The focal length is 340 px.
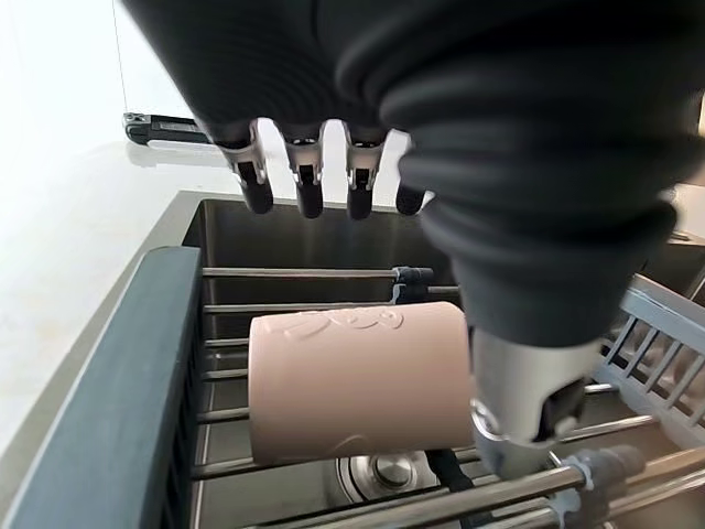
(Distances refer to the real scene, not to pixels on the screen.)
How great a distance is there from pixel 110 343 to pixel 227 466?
0.07 meters

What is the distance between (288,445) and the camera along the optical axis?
0.14 m

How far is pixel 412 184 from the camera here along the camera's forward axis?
0.212 feet

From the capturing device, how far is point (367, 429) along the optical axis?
0.14 metres

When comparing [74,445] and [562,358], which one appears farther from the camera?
[74,445]

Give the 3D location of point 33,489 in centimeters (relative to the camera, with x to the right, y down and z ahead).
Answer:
(-7.5, 4.8, 7.8)

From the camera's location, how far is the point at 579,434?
0.22m

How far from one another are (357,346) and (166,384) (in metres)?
0.07

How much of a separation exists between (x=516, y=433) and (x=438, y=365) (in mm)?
68

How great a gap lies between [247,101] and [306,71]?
0.02 m

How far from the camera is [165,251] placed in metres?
0.18

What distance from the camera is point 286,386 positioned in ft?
0.46

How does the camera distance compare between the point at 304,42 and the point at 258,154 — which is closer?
the point at 304,42

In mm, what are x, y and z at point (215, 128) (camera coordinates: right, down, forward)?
(-39, -43, 95)

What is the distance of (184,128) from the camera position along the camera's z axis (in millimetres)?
534

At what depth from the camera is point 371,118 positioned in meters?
0.09

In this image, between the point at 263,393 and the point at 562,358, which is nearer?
the point at 562,358
